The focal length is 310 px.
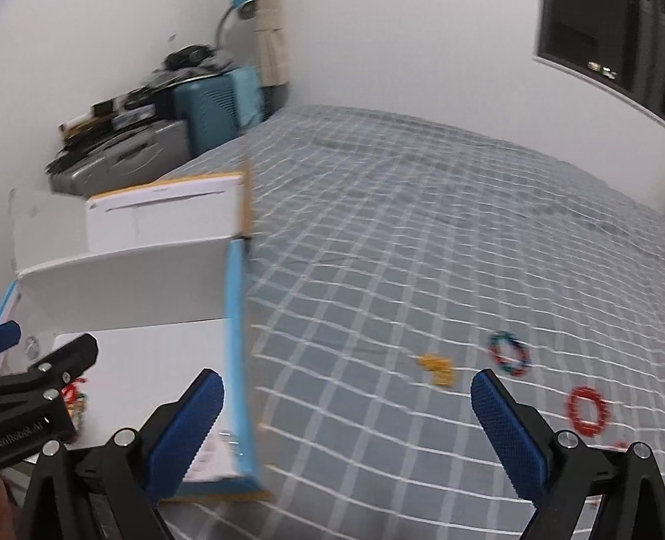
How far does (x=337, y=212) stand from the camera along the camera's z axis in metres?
0.614

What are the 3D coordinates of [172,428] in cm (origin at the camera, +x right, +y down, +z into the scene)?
(-4.6, 4.4, 7.0)

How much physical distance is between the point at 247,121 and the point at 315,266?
879mm

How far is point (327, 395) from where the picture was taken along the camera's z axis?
0.297 m

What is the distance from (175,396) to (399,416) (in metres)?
0.243

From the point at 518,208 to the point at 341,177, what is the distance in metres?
0.469

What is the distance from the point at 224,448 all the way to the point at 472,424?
0.829 feet

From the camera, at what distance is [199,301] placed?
348 mm

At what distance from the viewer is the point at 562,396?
283 mm

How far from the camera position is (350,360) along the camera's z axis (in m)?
0.333

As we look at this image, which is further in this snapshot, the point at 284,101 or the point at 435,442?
the point at 284,101

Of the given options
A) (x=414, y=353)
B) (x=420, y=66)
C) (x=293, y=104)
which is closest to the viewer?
(x=414, y=353)

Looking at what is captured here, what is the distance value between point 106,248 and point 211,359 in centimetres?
35.7

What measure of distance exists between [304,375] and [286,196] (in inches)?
17.77

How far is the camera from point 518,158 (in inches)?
33.48

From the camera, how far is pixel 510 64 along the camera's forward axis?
2.523 ft

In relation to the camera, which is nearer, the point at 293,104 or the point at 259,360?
the point at 259,360

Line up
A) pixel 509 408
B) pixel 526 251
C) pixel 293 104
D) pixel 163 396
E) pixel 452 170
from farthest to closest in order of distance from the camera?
pixel 293 104
pixel 452 170
pixel 526 251
pixel 163 396
pixel 509 408

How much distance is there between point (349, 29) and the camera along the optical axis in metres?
0.922

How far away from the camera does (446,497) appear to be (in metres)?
0.214

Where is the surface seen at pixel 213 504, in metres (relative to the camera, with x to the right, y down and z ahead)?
(-0.113, 0.208, 0.203)

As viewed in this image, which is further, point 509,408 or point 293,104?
point 293,104

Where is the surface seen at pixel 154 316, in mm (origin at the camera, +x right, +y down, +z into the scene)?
(-230, 56, 347)
